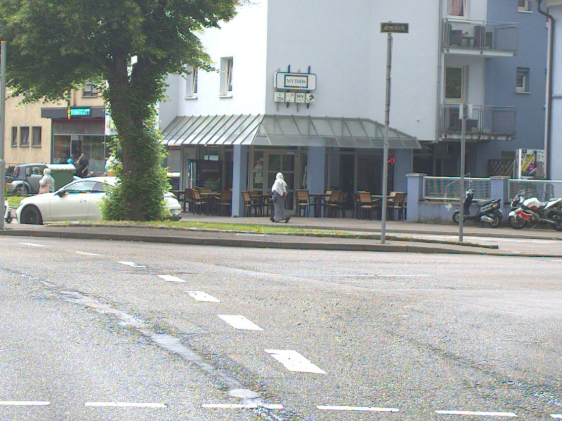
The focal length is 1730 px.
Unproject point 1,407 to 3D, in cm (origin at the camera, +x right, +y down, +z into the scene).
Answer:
(-167, 117, 1033)

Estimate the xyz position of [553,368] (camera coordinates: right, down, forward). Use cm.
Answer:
(211, 122, 1347)

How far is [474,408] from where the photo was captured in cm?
1094

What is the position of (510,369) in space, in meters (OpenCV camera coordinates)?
(1.75, 1.20, 13.30)

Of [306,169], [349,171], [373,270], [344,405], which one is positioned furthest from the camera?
[349,171]

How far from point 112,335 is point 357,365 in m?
2.69

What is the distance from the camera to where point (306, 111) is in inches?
2238

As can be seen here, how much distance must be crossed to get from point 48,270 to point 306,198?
4211 cm

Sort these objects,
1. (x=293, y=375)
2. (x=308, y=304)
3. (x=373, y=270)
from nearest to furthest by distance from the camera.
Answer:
(x=293, y=375)
(x=308, y=304)
(x=373, y=270)

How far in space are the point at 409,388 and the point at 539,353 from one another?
3.19m

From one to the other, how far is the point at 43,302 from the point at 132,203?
20884 millimetres

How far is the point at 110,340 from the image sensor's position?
1425cm

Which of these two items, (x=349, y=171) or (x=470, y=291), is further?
(x=349, y=171)

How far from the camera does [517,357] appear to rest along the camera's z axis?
14.2 meters

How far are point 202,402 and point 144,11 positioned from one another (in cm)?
2633

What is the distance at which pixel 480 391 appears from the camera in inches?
468

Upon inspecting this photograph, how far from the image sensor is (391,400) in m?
11.1

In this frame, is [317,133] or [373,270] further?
[317,133]

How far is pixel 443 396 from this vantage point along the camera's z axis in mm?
11468

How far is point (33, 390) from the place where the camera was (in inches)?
443

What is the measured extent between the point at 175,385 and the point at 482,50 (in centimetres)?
4809

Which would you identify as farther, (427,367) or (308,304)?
(308,304)

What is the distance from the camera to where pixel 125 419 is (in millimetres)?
9987
